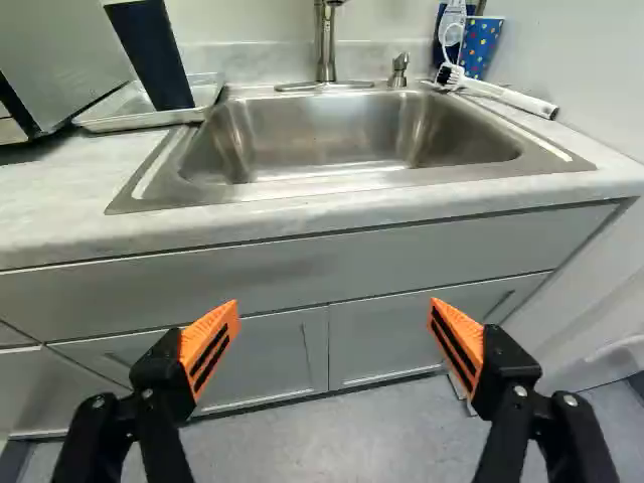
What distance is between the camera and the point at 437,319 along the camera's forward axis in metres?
0.166

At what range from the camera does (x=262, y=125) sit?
618 mm

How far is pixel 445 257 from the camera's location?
0.374 meters

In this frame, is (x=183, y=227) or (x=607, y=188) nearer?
(x=183, y=227)

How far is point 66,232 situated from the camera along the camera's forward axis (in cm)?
24.4

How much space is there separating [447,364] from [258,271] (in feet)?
2.786

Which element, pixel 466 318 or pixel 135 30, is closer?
pixel 466 318

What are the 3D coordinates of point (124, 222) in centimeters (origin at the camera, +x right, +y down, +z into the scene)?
(-21.9, -3.0, 25.3)

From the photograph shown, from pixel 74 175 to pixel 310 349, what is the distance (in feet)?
1.729

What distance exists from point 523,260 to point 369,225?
12.54 inches

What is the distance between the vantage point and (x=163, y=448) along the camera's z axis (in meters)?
0.085

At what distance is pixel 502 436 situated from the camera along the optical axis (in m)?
0.087

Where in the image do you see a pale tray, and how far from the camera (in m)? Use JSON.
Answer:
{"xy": [102, 119], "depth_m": 0.400}

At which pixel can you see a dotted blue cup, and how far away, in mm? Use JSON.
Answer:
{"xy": [480, 46], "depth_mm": 554}

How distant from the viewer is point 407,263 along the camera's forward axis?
0.369 meters

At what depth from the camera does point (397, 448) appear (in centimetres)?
79.6

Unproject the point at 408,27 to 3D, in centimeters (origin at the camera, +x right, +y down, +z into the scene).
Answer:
(21.2, -61.8, 65.2)

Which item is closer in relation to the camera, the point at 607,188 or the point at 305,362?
the point at 607,188

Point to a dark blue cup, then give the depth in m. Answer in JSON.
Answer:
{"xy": [155, 52], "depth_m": 0.384}

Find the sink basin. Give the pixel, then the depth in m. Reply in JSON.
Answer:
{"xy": [322, 136], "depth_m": 0.660}

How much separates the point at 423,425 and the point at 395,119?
100.1 cm

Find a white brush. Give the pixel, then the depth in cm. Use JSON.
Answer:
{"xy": [513, 99], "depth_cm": 50.8}
